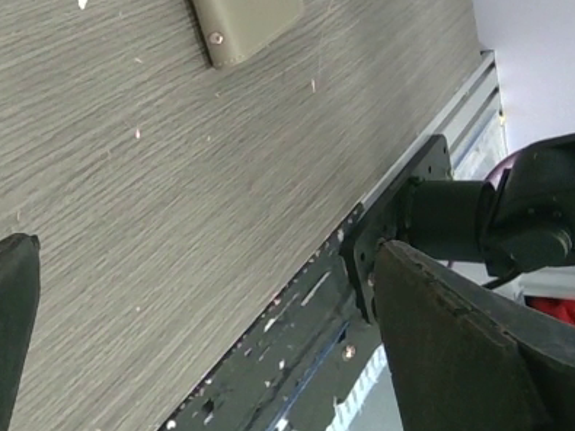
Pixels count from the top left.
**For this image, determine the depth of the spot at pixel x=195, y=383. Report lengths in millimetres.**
About 317 millimetres.

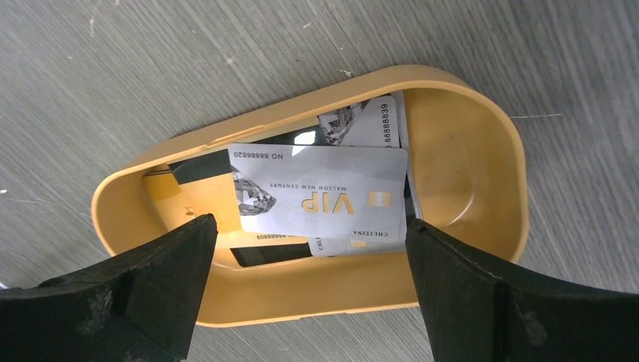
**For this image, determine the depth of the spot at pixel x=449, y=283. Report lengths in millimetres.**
About 102 millimetres.

